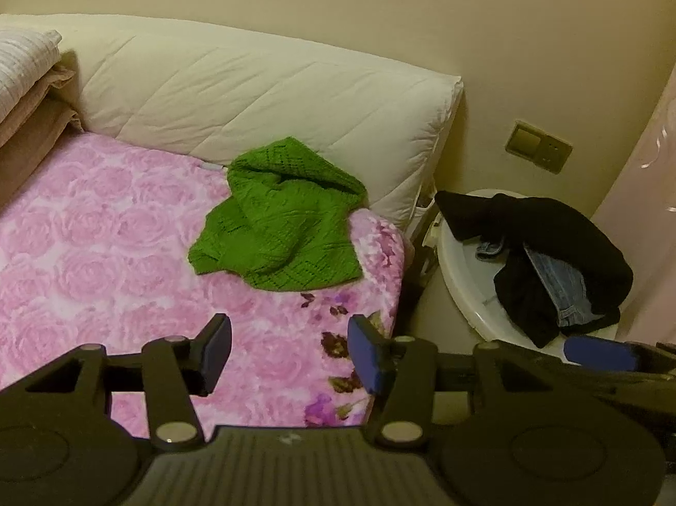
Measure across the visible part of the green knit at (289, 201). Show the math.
True size ≈ 26.2 cm
Endpoints: (269, 290), (303, 145)
Size in pixels = √((303 - 269)² + (290 - 145)²) = 149 px
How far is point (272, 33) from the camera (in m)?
0.797
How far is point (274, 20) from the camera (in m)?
0.776
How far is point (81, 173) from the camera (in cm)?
78.2
